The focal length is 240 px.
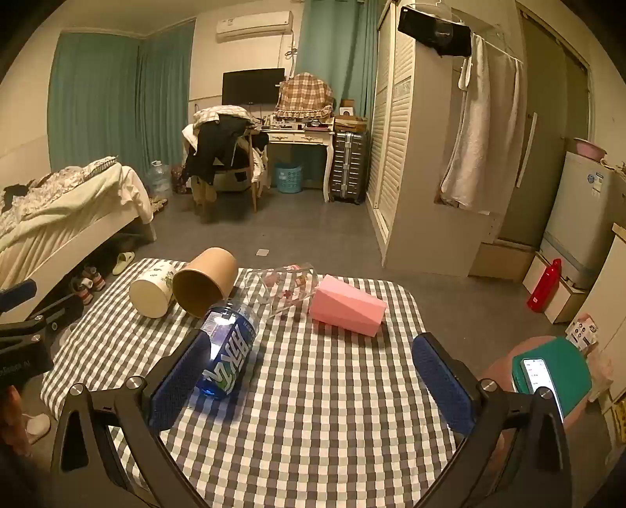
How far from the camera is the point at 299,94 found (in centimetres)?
208.7

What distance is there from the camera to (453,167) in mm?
1018

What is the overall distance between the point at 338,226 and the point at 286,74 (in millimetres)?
1866

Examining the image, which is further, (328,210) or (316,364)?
(328,210)

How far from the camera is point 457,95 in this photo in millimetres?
825

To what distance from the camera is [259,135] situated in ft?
5.777

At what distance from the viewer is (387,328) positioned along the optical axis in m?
0.340

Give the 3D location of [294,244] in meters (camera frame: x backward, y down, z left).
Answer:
(-1.611, -0.123, 0.123)

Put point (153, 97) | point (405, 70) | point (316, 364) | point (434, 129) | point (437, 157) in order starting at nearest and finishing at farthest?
point (316, 364)
point (434, 129)
point (437, 157)
point (405, 70)
point (153, 97)

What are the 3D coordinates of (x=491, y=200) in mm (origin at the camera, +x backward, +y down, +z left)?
(-1070, -357, -1026)

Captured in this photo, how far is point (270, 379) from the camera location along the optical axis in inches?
10.31

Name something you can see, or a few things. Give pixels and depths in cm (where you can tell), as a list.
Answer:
- clear glass [284,287]
- white leaf-print cup [153,291]: 29.8 cm
- pink faceted cup [346,309]: 31.1 cm
- checked tablecloth [313,410]: 23.0 cm
- blue bottle [229,350]: 23.1 cm
- green stool [569,369]

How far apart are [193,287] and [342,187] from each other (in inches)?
84.87

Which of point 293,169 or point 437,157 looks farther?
point 293,169

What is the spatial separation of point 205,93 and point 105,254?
2256 mm

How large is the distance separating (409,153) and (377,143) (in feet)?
3.689

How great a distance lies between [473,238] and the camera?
1231mm

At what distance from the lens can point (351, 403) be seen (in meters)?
0.240
